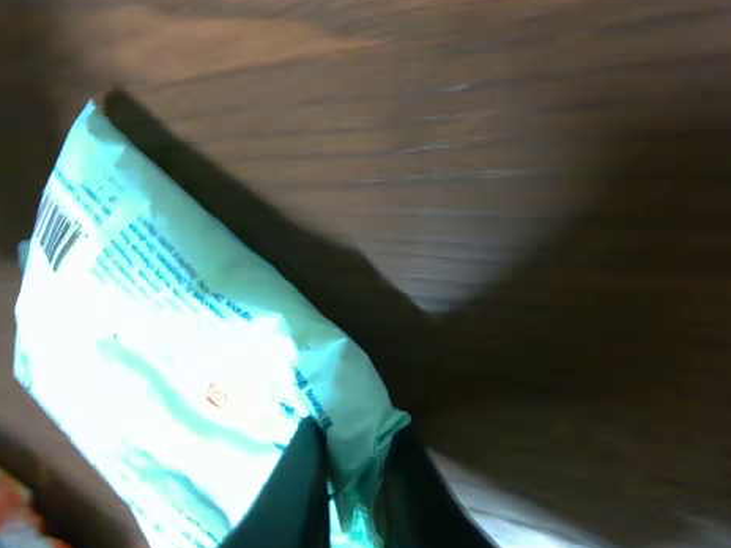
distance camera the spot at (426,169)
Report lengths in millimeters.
94 mm or so.
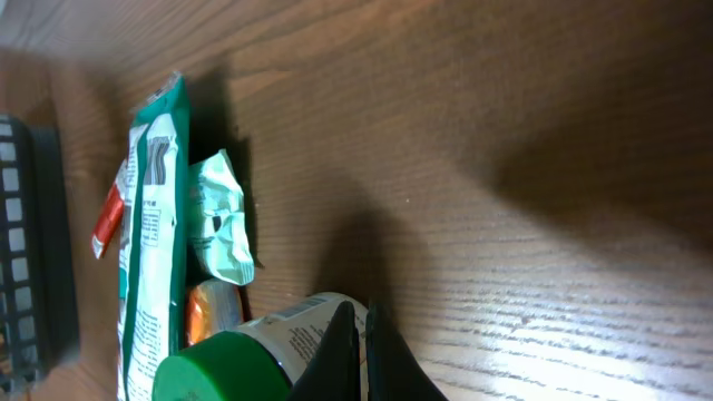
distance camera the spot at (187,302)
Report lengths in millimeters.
219 mm or so.
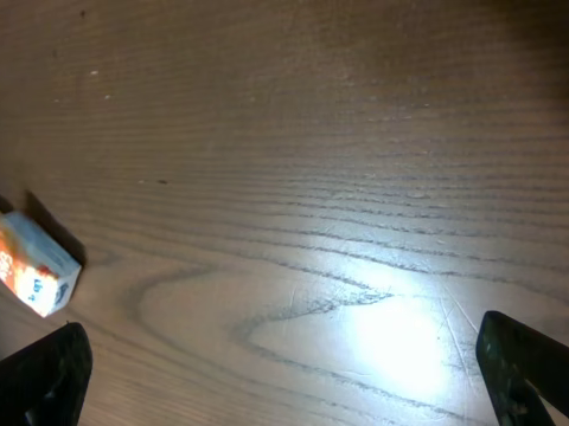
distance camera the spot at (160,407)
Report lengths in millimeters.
304 mm or so.
